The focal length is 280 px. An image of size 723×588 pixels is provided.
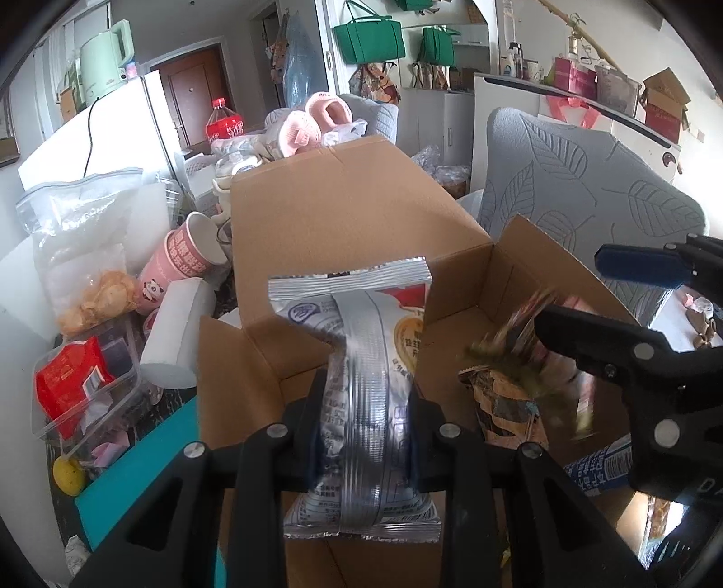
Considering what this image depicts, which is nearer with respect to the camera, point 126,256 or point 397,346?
point 397,346

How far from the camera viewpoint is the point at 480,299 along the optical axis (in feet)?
0.944

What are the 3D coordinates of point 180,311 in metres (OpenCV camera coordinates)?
(-0.211, 0.007, 0.278)

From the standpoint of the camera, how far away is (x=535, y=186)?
0.383m

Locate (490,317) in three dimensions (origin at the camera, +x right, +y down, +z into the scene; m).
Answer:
(0.142, 0.012, 0.279)

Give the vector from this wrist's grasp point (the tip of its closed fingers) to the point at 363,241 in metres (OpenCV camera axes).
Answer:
(0.003, -0.090, 0.105)

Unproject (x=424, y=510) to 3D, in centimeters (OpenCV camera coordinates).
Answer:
(2.3, 7.3, 7.7)

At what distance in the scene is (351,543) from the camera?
152mm

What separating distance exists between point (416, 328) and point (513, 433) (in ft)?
0.513

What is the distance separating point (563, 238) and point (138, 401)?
0.674 m

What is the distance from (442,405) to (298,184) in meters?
0.278

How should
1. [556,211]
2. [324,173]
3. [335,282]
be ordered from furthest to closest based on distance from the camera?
[556,211] > [324,173] > [335,282]

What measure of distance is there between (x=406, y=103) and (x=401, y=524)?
2322 millimetres

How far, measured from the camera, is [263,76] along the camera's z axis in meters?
1.932

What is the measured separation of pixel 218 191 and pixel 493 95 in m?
1.514

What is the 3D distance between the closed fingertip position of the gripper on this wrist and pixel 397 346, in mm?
49

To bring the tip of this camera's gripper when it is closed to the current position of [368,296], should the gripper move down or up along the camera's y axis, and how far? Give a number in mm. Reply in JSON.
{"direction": "up", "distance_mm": 38}

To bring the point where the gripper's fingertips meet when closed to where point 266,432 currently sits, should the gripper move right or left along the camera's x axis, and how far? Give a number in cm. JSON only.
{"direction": "left", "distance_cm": 2.8}

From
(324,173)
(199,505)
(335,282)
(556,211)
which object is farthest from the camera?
(556,211)

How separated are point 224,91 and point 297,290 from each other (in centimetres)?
393.3

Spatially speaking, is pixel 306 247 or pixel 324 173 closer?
pixel 306 247

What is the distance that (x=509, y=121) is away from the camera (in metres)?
0.357

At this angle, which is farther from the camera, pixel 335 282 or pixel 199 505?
pixel 335 282

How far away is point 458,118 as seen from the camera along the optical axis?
1439mm

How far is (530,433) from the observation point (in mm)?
173

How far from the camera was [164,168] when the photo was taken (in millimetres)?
581

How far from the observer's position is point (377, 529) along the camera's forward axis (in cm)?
7.6
